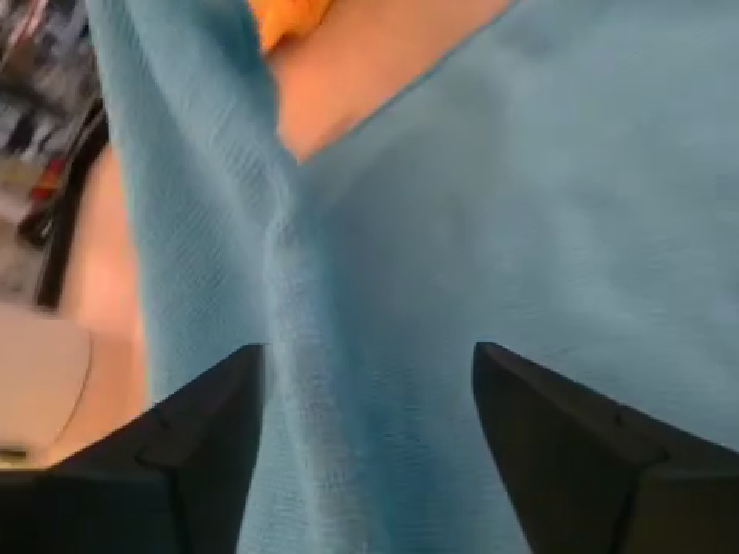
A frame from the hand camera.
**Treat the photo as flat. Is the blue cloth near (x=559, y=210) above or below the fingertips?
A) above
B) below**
A) above

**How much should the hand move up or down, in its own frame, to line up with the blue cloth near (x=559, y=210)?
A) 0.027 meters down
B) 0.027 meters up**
B) 0.027 meters up

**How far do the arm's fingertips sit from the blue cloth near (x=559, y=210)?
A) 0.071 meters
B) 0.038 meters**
A) 0.071 meters

